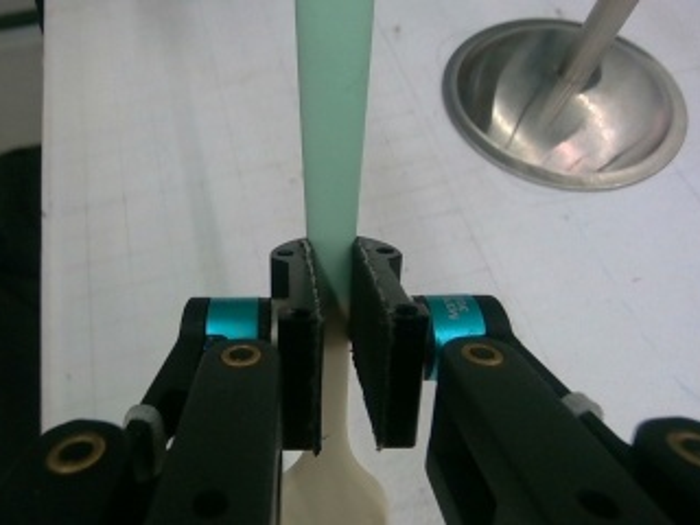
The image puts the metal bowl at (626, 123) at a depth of 28 cm.
